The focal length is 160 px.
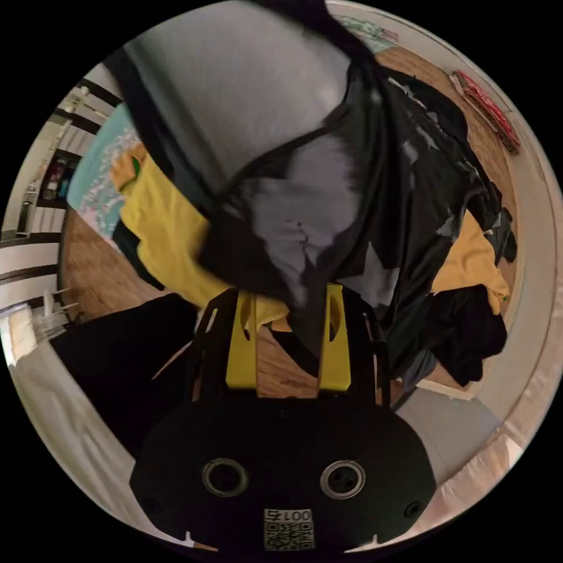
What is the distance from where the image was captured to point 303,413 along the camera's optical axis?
1.74 inches

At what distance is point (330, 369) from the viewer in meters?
0.06

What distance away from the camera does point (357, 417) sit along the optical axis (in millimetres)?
42

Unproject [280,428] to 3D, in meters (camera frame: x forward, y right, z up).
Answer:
(0.040, -0.001, -0.045)

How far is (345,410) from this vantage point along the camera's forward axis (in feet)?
0.15

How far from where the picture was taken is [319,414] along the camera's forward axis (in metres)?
0.04

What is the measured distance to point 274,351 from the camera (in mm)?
1056

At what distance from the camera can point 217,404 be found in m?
0.05

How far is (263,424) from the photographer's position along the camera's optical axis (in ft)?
0.14

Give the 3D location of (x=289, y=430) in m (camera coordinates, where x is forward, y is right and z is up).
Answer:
(0.040, 0.002, -0.045)

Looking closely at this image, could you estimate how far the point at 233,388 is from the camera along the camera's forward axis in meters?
0.06

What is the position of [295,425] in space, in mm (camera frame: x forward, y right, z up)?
(41, 4, -44)
